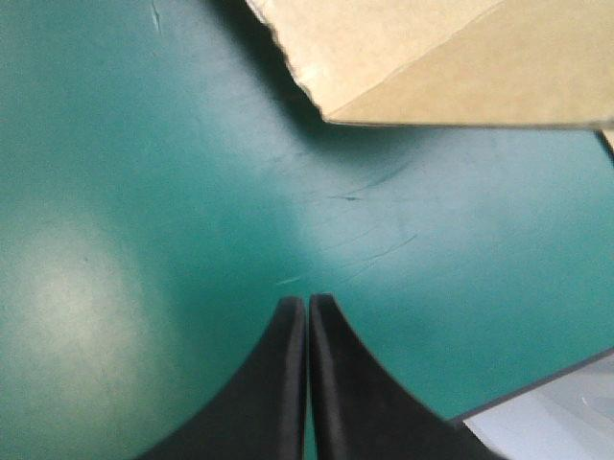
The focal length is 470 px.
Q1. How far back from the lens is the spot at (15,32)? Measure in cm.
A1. 15.5 cm

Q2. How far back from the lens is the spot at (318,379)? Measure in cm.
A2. 9.1 cm

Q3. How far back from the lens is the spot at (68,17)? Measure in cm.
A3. 15.6 cm

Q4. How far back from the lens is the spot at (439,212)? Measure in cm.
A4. 16.9 cm

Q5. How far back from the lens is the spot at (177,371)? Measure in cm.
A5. 16.3 cm

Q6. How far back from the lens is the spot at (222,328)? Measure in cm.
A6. 16.4 cm

